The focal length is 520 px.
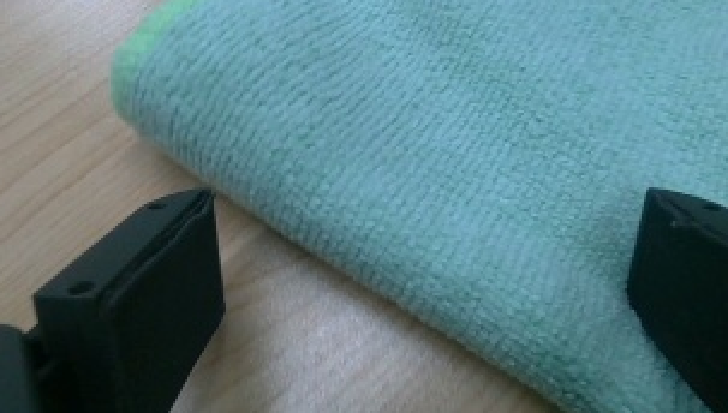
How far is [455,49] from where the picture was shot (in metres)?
0.114

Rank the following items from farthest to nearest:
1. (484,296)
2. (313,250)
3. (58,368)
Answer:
(313,250) > (484,296) > (58,368)

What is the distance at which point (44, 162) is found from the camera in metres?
0.123

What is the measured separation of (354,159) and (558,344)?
0.157ft

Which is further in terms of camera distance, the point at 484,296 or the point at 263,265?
the point at 263,265

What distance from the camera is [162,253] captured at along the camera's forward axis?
74mm

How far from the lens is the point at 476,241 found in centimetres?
9.2

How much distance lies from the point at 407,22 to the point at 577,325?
73 mm

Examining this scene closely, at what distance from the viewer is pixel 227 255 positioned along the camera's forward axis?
110 mm

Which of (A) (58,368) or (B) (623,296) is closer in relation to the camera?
(A) (58,368)

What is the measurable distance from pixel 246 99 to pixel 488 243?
0.172ft

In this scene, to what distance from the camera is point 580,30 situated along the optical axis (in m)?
0.119

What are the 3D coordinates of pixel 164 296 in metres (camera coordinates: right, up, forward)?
(-0.028, -0.013, 0.074)

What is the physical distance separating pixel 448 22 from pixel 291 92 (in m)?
0.042

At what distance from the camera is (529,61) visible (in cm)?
11.3

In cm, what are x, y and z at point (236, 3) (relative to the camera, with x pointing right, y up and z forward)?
(-2.5, 4.0, 10.7)

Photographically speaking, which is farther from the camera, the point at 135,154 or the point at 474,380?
the point at 135,154

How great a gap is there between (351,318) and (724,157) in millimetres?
81

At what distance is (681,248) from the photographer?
0.075 metres

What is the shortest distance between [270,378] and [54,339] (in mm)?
42

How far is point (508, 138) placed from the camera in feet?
0.335

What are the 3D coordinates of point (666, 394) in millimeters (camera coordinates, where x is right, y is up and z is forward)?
(48, -30, 78)

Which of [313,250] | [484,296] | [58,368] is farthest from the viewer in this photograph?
[313,250]
